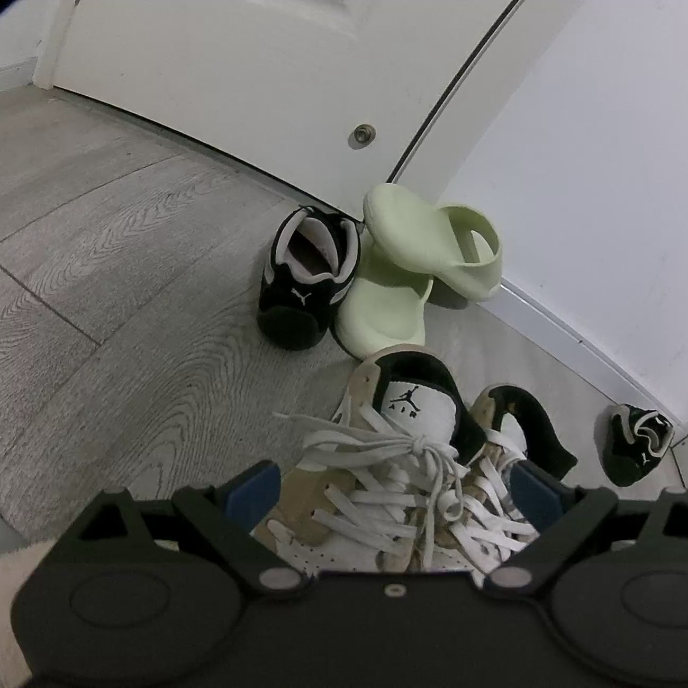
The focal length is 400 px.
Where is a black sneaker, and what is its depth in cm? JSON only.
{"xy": [315, 249], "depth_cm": 39.1}
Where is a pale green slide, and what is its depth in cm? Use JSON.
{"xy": [453, 244], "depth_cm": 51.9}
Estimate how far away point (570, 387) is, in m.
0.683
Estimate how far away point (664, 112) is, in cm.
39.2
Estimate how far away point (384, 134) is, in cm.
52.3
